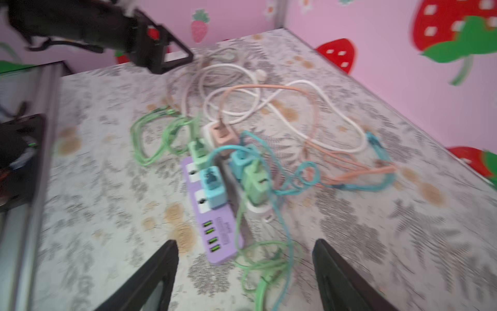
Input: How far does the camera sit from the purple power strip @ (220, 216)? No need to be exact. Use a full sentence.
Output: The camera sees the purple power strip @ (220, 216) at a depth of 25 centimeters.
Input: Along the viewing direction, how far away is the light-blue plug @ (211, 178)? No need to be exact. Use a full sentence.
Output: The distance between the camera and the light-blue plug @ (211, 178) comes out to 22 centimeters.
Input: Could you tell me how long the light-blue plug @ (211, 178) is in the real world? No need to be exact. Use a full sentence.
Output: Judging from the image, the light-blue plug @ (211, 178) is about 5 centimeters long.
